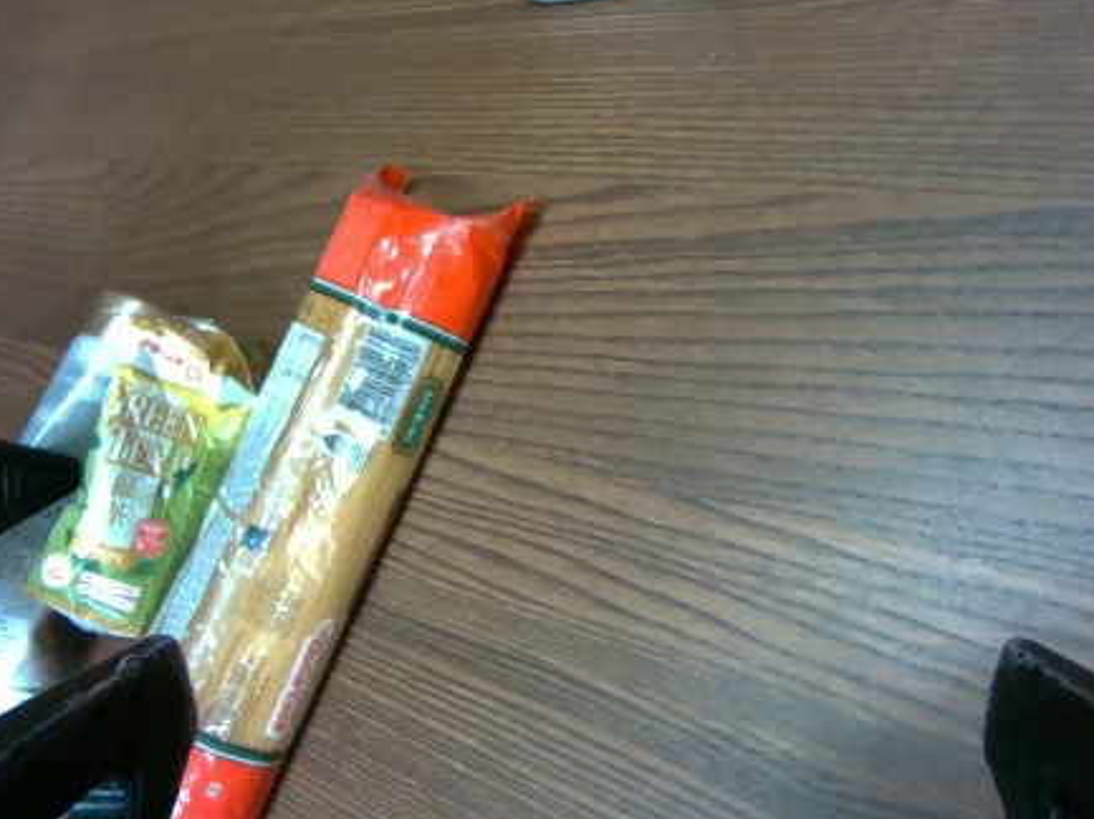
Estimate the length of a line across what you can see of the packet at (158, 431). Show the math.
Actual span: about 13.6 cm
Edges: (96, 627), (194, 322)
Apparent span = sqrt((194 - 96)^2 + (627 - 322)^2) = 320 px
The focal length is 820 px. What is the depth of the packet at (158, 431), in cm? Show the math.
Depth = focal length * actual span / apparent span = 820 * 13.6 / 320 = 34.9 cm
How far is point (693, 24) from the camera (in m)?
0.351
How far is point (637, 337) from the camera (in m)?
0.321
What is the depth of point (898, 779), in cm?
24.4
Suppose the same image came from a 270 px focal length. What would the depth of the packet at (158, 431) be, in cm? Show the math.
Depth = focal length * actual span / apparent span = 270 * 13.6 / 320 = 11.5 cm
